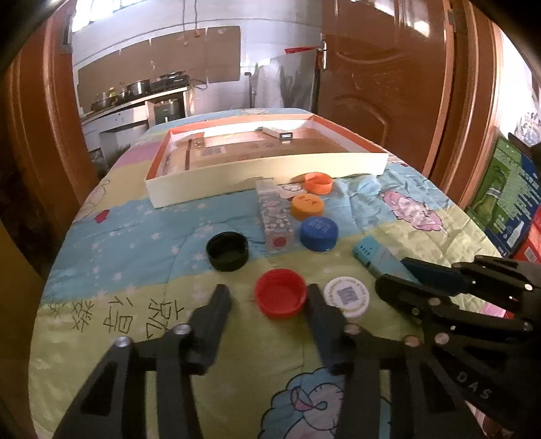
(1) 14 millimetres: is the red plastic bottle cap wider than that?
Solution: yes
(2) How much distance separates the camera from the printed code in millimeters?
Solution: 111 millimetres
(3) Q: distance between the printed code at x=347, y=297 and the red plastic bottle cap at x=281, y=297 in millimeters?
Solution: 39 millimetres
